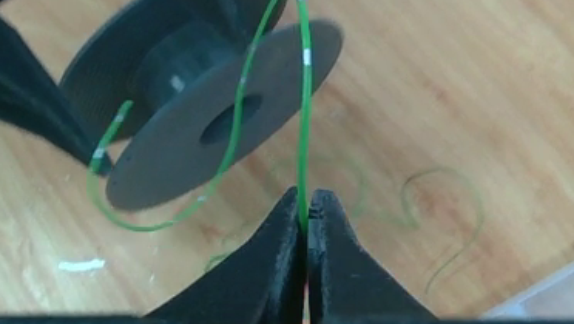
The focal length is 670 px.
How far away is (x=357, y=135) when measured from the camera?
0.585 metres

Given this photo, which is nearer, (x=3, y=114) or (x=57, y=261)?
(x=3, y=114)

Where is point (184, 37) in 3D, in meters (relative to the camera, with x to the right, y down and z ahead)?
(-0.068, -0.084, 0.447)

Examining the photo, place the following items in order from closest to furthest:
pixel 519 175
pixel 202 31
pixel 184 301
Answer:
pixel 184 301 < pixel 202 31 < pixel 519 175

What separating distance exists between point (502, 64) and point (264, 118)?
0.832 ft

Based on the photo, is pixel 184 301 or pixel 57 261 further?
pixel 57 261

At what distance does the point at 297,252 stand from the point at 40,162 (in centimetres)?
49.3

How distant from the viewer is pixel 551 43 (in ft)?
2.055

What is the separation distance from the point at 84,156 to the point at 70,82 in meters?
0.171

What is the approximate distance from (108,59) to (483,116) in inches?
13.49

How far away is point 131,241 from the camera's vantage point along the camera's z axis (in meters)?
0.546

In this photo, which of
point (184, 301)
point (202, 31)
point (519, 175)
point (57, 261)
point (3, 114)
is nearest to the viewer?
point (184, 301)

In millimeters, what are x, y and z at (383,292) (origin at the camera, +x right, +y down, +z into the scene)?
(13, 17, 88)

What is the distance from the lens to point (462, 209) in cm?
57.0

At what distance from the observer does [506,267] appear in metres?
0.557

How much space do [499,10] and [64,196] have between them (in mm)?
435

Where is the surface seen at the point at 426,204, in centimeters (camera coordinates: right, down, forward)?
(12.1, 3.6, 57.0)

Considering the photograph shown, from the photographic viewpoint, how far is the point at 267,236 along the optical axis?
114 mm

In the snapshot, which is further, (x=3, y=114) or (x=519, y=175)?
(x=519, y=175)

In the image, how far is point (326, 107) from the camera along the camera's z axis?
59.1cm

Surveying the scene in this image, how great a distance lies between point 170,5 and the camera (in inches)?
16.39

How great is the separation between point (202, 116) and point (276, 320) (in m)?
0.357

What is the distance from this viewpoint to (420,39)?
61.8 cm
